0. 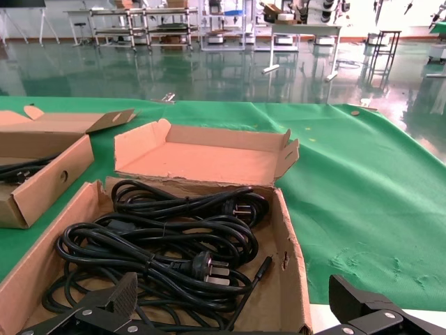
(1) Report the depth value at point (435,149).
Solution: Its depth is about 176.3 cm.
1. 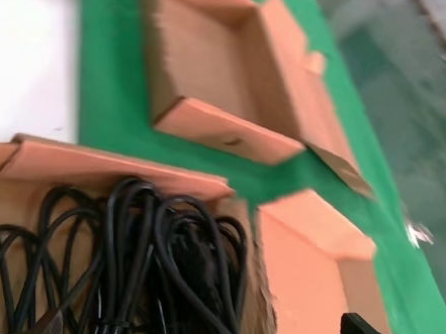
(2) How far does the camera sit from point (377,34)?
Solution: I'd say 434.0 cm.
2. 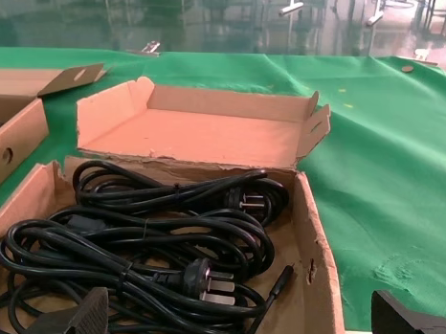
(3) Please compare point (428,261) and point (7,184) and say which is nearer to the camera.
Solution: Point (428,261) is nearer the lens.
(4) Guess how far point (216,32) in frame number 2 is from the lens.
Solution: Looks like 300.9 cm.
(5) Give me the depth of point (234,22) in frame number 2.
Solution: Its depth is about 319.8 cm.
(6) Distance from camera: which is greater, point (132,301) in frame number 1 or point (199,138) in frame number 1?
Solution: Point (199,138) in frame number 1 is more distant.
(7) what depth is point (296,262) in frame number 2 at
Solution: 31.2 cm.
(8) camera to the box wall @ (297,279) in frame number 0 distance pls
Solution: Its depth is about 22.1 cm.
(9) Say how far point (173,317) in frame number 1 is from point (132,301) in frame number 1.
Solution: Around 3.4 cm.
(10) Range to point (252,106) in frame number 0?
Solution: Estimated at 68.9 cm.
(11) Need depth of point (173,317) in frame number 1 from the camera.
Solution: Looks like 26.6 cm.
